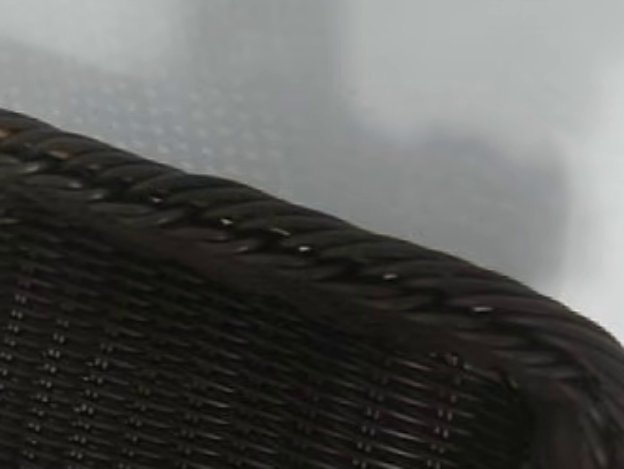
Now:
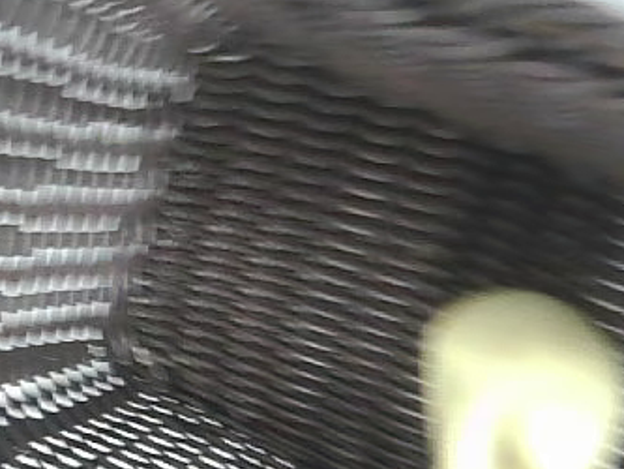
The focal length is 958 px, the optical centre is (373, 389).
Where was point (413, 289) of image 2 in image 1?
[178, 414]
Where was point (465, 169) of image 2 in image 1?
[213, 309]
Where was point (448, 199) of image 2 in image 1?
[202, 335]
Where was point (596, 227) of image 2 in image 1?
[324, 353]
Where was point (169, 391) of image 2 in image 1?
out of view
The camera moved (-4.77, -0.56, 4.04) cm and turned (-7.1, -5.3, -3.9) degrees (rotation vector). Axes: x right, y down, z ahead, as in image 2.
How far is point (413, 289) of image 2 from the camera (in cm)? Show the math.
Same point in image 1: (178, 414)
Lens distortion: small
With the camera's turn undone = (178, 414) rotated by (7.1, 5.3, 3.9) degrees = (271, 285)
Shift in x = 271 - 413 = -142 px
Pixels from centre = 271 - 373 = -102 px
Depth = (focal length × move right - pixels from centre × move ahead) / shift = (958 × (-4.77) - (-102) × 4.04) / (-142) = (-4569.66 - (-412.08)) / (-142) = -4157.58 / (-142) = 29.3 cm
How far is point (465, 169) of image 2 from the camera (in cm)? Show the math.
Same point in image 1: (213, 309)
Lens distortion: small
With the camera's turn undone = (213, 309) rotated by (7.1, 5.3, 3.9) degrees = (311, 181)
Shift in x = 311 - 465 = -154 px
Pixels from centre = 311 - 373 = -62 px
Depth = (focal length × move right - pixels from centre × move ahead) / shift = (958 × (-4.77) - (-62) × 4.04) / (-154) = (-4569.66 - (-250.48)) / (-154) = -4319.18 / (-154) = 28.0 cm
